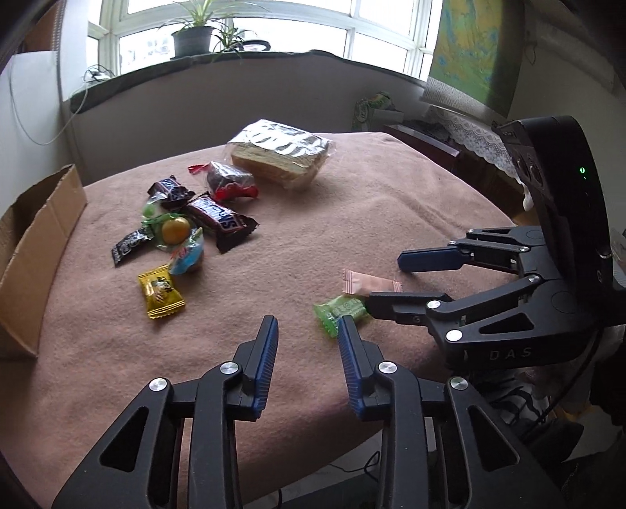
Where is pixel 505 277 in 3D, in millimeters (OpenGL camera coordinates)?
(217, -20, -199)

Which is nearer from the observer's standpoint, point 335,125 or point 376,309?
point 376,309

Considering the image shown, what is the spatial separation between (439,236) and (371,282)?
0.118 m

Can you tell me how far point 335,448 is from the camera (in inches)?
3.95

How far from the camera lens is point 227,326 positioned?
0.144 meters

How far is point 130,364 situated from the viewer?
0.112m

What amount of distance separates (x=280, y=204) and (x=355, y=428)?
0.213 metres

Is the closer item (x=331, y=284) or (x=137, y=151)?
(x=331, y=284)

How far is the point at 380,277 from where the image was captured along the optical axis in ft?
0.607

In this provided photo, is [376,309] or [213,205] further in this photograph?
[213,205]

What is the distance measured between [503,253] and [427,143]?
77.7 centimetres

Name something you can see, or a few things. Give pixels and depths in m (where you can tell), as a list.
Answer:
- potted plant (194,37)
- open cardboard box (39,243)
- yellow candy (160,292): 0.143 m
- pink candy (366,282): 0.173 m
- green candy (339,312)

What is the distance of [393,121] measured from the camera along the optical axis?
868 millimetres

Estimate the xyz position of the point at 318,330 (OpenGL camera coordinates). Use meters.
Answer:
(0.007, -0.045, -0.149)

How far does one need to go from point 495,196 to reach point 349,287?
150.9 centimetres

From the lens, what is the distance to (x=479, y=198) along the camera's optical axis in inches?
12.24

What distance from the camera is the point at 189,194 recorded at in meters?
0.229

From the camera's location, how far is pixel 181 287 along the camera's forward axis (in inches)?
6.27
